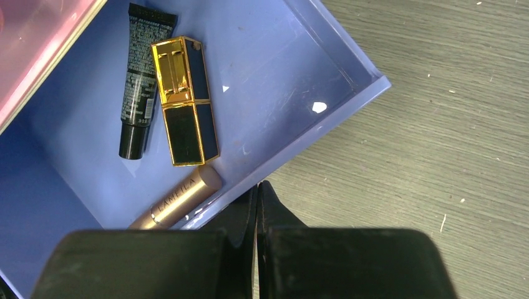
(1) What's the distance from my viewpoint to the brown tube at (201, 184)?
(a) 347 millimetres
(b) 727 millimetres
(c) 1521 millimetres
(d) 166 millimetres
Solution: (d) 166 millimetres
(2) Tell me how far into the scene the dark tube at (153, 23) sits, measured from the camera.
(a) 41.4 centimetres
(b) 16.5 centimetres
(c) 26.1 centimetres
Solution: (b) 16.5 centimetres
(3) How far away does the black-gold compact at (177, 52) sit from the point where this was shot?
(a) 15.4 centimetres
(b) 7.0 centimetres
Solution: (a) 15.4 centimetres
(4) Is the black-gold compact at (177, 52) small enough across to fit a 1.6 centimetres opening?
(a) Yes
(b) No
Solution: (b) No
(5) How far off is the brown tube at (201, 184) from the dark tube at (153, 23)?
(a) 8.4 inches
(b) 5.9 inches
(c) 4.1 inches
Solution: (c) 4.1 inches
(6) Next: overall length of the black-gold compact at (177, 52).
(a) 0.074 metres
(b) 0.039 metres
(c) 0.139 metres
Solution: (a) 0.074 metres
